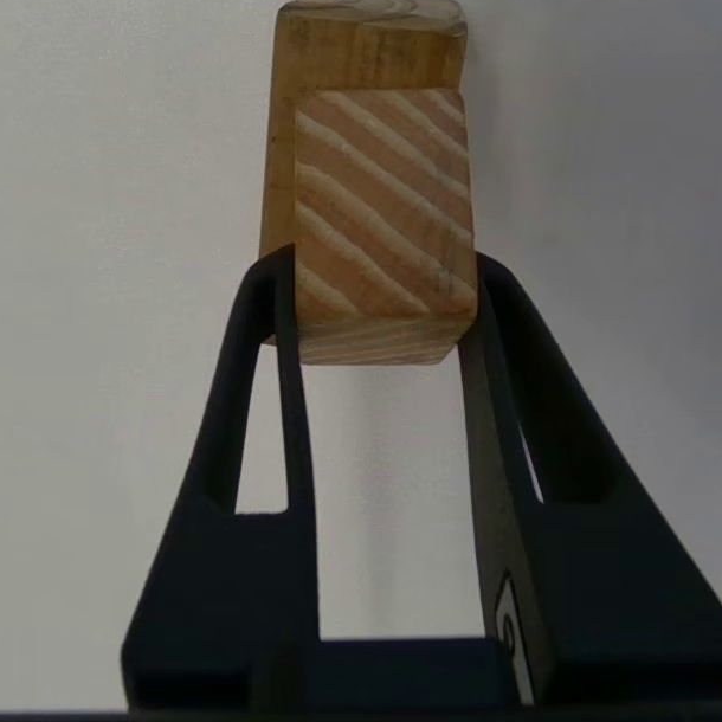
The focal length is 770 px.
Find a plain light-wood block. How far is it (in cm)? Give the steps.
Position in the image: (387, 297)
Endpoints: (293, 228), (471, 225)
Apparent size = sqrt((471 - 293)^2 + (228 - 225)^2) = 178 px
Actual size ≈ 2.4 cm
Distance from the camera = focal length * actual size / apparent size = 770 * 2.4 / 178 = 10.4 cm
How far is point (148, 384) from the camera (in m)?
0.211
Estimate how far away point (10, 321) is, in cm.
20.9
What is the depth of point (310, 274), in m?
0.102
